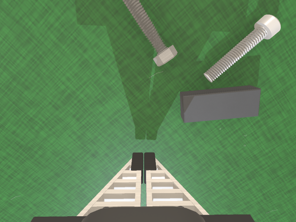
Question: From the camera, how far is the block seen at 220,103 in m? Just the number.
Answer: 0.136

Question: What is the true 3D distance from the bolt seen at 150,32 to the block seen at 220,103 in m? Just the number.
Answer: 0.074

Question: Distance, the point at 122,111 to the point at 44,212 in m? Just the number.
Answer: 0.147

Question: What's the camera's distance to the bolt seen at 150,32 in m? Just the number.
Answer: 0.126

